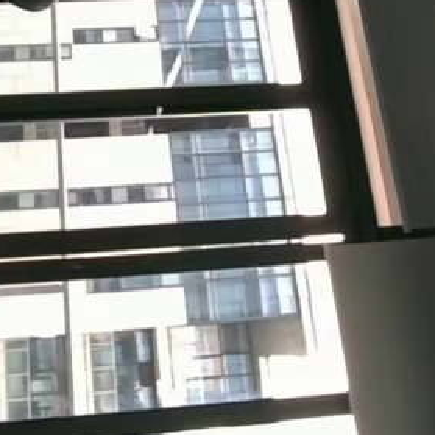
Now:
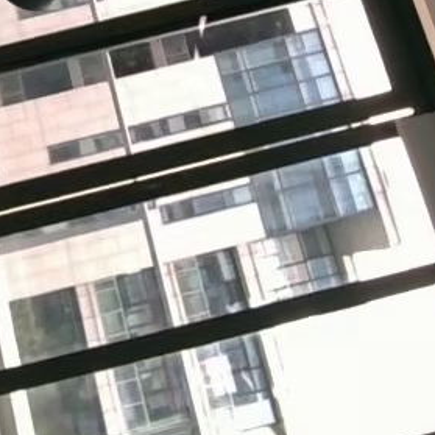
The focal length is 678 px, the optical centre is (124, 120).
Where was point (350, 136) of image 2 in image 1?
[282, 250]
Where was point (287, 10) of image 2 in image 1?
[242, 115]
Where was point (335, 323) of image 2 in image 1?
out of view
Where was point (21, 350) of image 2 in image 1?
out of view
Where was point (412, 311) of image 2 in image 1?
out of view
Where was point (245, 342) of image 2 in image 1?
out of view
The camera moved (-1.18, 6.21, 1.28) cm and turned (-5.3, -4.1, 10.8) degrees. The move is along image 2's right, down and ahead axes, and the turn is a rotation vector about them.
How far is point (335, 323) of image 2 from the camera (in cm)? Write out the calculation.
Same point in image 1: out of view, so can't triangulate
Depth by eye: about 232.7 cm
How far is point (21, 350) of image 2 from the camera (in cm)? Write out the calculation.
Same point in image 1: out of view, so can't triangulate
Depth by eye: about 248.8 cm
